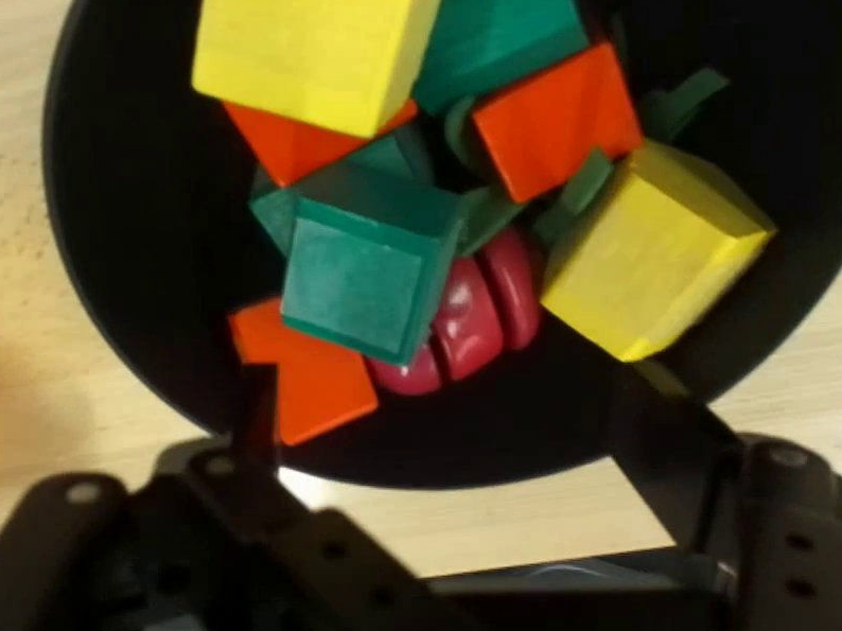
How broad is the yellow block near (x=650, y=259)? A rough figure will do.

About 5 cm

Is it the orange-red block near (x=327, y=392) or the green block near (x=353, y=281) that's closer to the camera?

The green block

